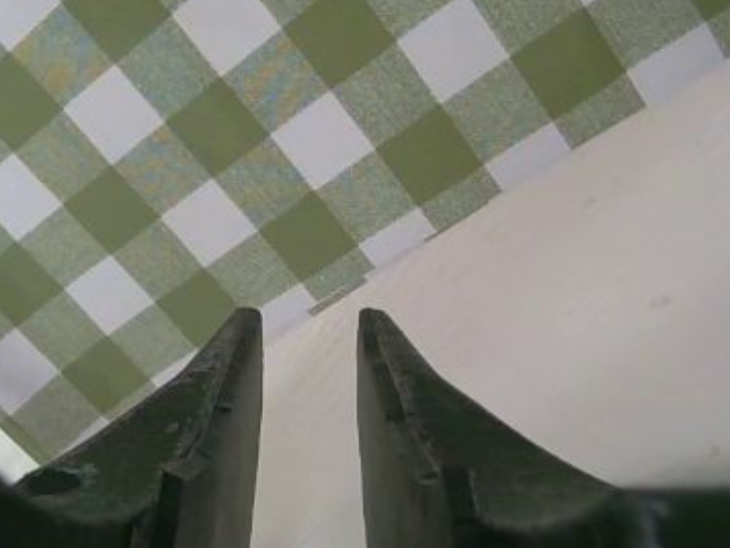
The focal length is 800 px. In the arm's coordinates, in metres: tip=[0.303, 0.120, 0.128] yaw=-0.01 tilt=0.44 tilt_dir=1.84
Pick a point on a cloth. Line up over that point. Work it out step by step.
Cloth: at (107, 42)
Spot straight below the gripper: (355, 117)
Gap right in the image ≈ -0.078 m
Gap up in the image ≈ 0.022 m
Image right, in the arm's axes = (cos(yaw), sin(yaw)) = (cos(-0.01), sin(-0.01)) = (1.000, -0.010)
Image up, in the arm's axes = (-sin(yaw), cos(yaw)) = (0.010, 1.000)
Move = gap right × image right + gap up × image up = -0.078 × (1.000, -0.010) + 0.022 × (0.010, 1.000) = (-0.078, 0.023) m
New position = tip + move = (0.303, 0.120) + (-0.078, 0.023) = (0.225, 0.143) m
Length of the move = √((-0.078)² + 0.023²) = 0.081 m
Already lined up (within 0.02 m)? 0.081 ≥ 0.02, so no
